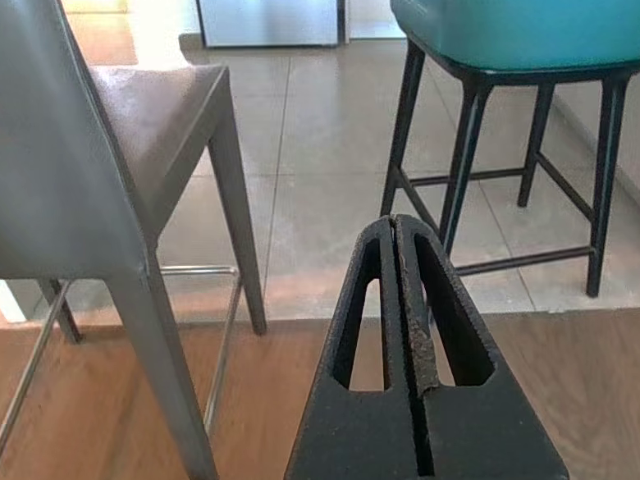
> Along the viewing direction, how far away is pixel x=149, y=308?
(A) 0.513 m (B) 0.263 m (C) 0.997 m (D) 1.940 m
A
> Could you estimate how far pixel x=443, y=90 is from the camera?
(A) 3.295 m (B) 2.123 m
B
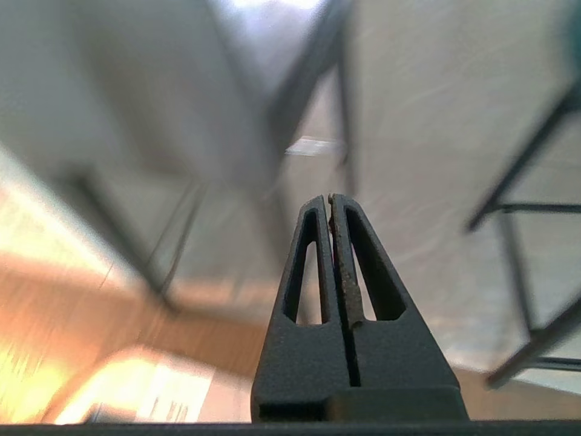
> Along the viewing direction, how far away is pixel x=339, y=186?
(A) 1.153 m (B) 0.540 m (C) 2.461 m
A
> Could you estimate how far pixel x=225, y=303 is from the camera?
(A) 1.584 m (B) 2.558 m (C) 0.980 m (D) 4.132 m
C
